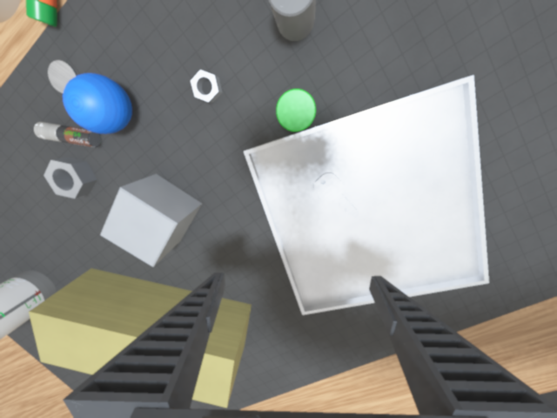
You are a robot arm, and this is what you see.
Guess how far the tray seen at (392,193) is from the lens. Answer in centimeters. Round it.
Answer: About 21 cm.
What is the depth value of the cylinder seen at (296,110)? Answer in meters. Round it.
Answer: The depth is 0.18 m.
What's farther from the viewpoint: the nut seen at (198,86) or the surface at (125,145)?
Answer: I'd go with the surface at (125,145).
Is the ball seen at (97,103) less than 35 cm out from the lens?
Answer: Yes
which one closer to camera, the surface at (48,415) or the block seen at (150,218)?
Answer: The block seen at (150,218), by the look of it.
